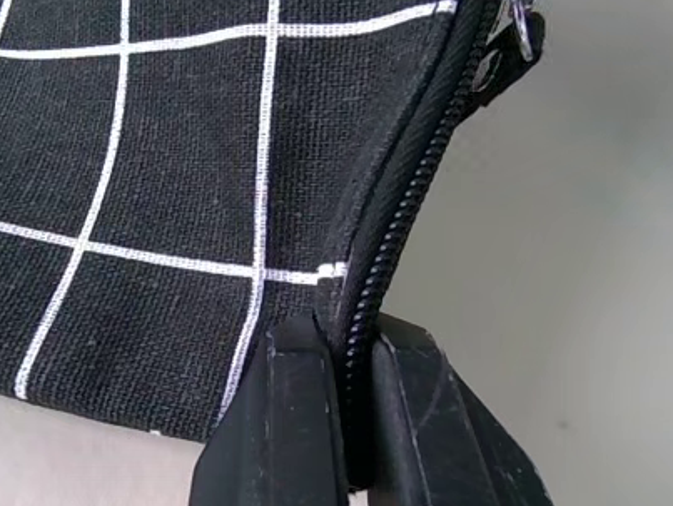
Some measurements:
delta depth point (167, 32) vs point (368, 396)?
6.1 centimetres

How far is the grid pouch @ (137, 156) from me, looking through this camera?
13.4 centimetres

Straight-line distance, point (356, 171) to the grid pouch @ (137, 156)?
5.8 centimetres

What's the camera depth reading for point (144, 226)?
12.6 centimetres

How far away does point (89, 408) sit from the point where this was shot?
11.3 centimetres

What distance is point (254, 436) from the camera at?
6.7 centimetres

Say the depth of point (356, 171).
9.6 centimetres

